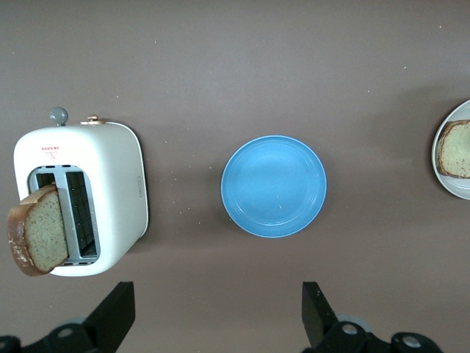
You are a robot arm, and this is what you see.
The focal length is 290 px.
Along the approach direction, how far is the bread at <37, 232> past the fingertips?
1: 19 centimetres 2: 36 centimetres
1: 19 centimetres
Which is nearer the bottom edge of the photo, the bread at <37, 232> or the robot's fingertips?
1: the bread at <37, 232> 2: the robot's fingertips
2: the robot's fingertips
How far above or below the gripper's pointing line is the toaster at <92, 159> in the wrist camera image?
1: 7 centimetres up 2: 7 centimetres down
1: 7 centimetres up
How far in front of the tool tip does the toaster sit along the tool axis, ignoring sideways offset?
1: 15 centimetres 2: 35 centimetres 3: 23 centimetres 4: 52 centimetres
3: 23 centimetres
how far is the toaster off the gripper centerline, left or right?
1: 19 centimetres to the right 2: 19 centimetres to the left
2: 19 centimetres to the left
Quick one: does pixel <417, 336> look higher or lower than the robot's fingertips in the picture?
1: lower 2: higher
1: lower
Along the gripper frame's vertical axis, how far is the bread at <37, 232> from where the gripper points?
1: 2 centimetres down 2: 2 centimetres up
1: 2 centimetres down
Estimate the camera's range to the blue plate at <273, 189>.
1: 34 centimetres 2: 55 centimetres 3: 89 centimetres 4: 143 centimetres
2: 55 centimetres
